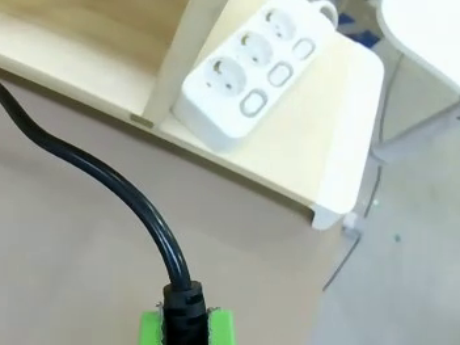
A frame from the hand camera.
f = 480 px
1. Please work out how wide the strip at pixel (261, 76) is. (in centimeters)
Roughly 7.1 centimeters.
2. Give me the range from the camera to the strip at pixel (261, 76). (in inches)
It's 15.6 inches away.
